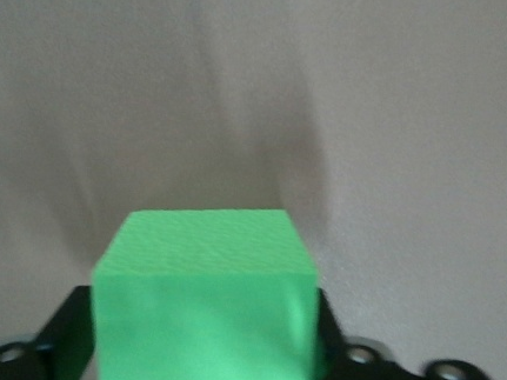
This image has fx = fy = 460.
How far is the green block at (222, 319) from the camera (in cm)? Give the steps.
Physical size ≈ 5.6 cm
Edges: (94, 319), (315, 319)
Size in the image = 315 - 94 = 221 px
Distance from the camera = focal length * physical size / size in the image = 460 * 5.6 / 221 = 11.7 cm
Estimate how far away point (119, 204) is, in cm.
17.6
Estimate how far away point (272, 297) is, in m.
0.115
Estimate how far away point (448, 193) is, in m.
0.180
